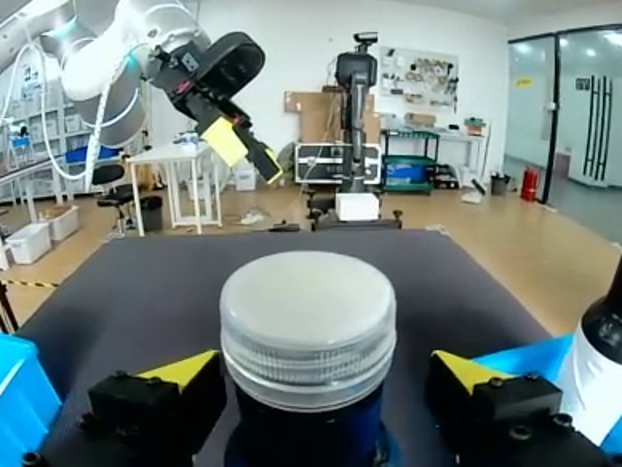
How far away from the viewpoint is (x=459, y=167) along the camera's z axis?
4.37m

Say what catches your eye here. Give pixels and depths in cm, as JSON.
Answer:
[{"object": "bottle", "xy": [309, 328], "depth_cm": 5.8}]

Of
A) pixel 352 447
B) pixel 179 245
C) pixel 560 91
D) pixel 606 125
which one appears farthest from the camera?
pixel 560 91

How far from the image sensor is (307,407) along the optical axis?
60 mm

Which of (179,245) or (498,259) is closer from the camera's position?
(179,245)

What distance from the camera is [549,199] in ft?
11.51

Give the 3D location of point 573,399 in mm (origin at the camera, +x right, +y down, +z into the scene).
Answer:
(155, 100, 139)

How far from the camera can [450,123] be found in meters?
4.28

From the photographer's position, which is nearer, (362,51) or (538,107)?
(362,51)

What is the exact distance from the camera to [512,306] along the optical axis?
38.7 cm

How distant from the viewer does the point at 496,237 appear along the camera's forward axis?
257.0cm

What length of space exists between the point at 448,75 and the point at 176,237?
459.4 cm

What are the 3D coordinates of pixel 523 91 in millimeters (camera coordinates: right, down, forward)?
(2968, -2047, 3805)

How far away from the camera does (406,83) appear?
4.07 meters

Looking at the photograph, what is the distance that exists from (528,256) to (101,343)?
2682 millimetres

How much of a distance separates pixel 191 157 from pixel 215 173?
1.03m

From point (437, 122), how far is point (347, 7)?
2.00m

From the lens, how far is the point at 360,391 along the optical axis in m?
0.06
